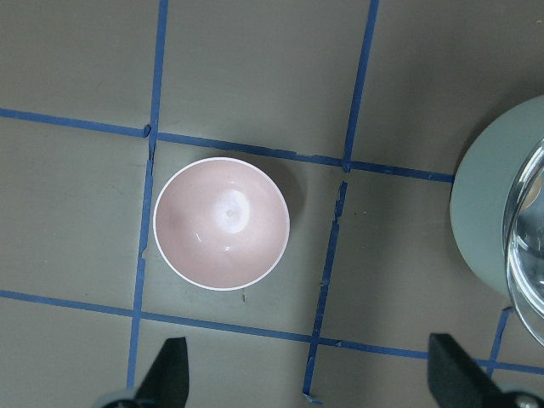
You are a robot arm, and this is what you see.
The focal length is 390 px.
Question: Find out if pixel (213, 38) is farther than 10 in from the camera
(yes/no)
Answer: Yes

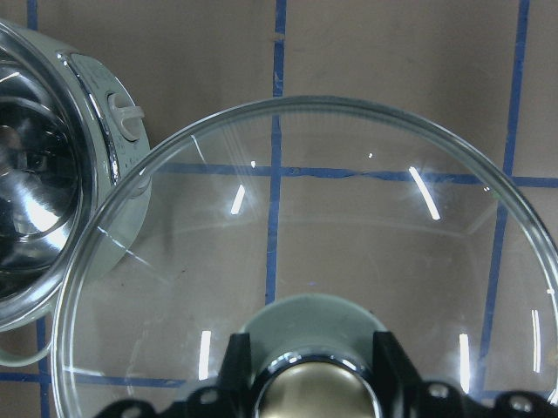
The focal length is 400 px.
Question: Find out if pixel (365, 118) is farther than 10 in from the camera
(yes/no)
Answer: No

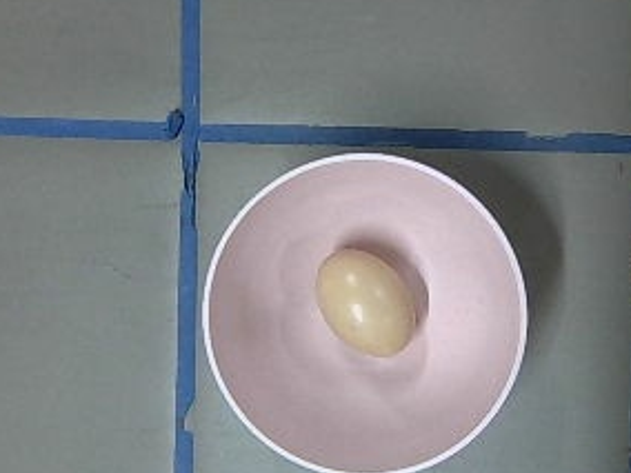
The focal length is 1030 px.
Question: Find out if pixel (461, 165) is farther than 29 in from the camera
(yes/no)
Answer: No

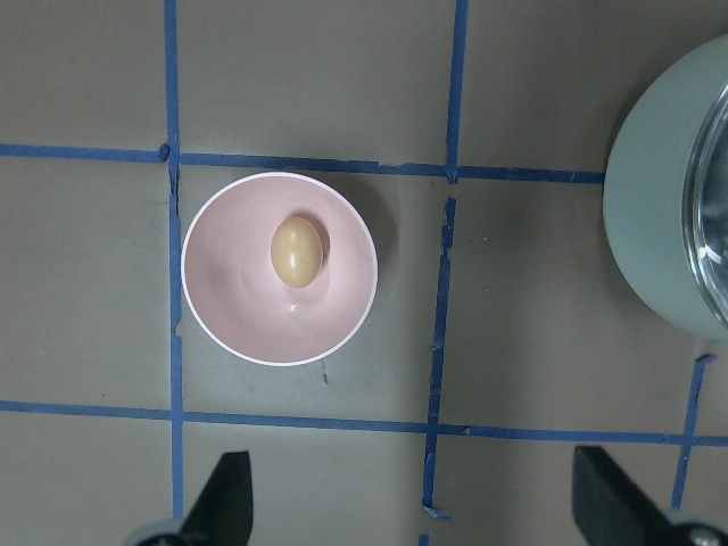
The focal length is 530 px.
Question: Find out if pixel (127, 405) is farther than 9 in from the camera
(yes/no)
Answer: Yes

